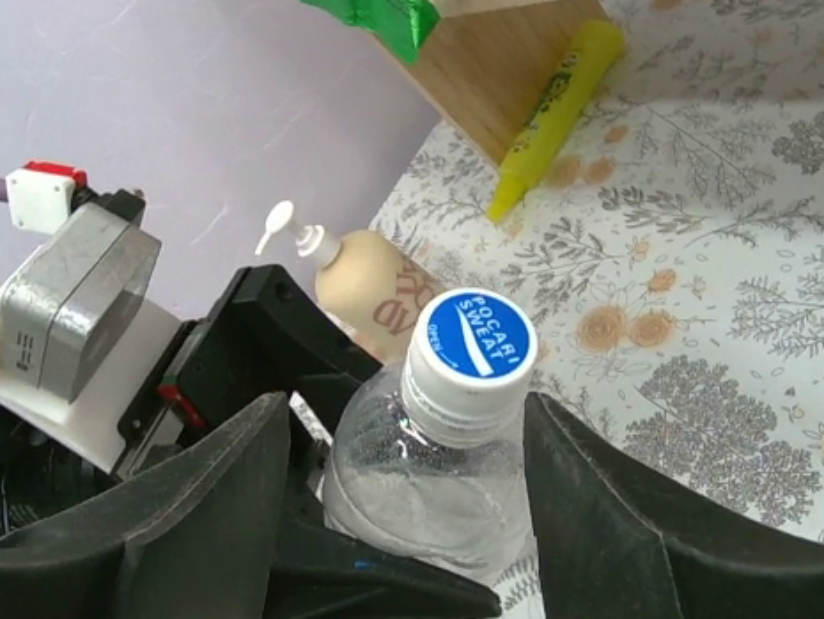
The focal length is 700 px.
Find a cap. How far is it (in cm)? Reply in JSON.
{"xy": [472, 353], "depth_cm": 16.0}
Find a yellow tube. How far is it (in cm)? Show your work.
Pixel: (598, 43)
Opposite edges: (488, 215), (612, 23)
Apparent span = √((612 - 488)² + (215 - 23)²) = 229 px
True span ≈ 21.2 cm
Depth = focal length × true span / apparent span = 700 × 21.2 / 229 = 64.8 cm
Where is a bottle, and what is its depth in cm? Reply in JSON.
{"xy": [424, 472], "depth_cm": 19.1}
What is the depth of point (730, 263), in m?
0.469
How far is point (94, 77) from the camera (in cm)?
65.9
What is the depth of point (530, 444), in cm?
13.5
